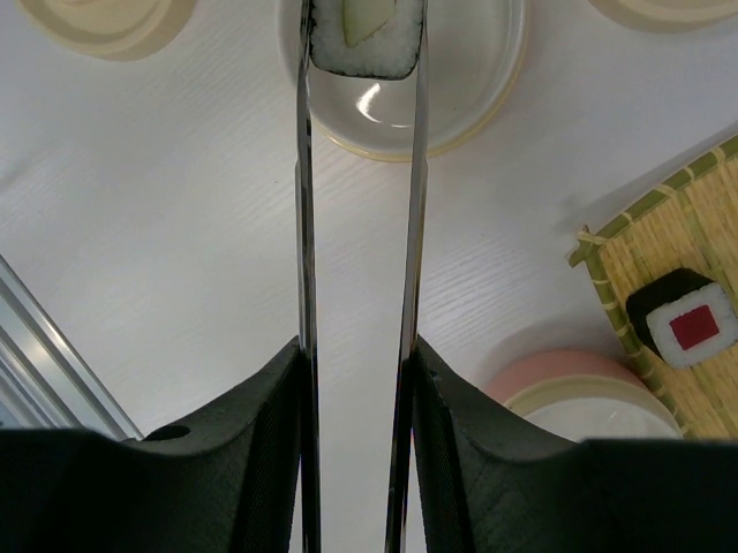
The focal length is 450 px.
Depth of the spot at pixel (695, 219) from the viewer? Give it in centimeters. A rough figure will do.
24cm
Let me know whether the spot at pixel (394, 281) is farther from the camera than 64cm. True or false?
False
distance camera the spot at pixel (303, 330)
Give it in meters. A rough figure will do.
0.29m
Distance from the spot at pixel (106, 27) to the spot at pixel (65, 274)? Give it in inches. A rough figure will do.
7in
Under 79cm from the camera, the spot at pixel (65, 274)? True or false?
True
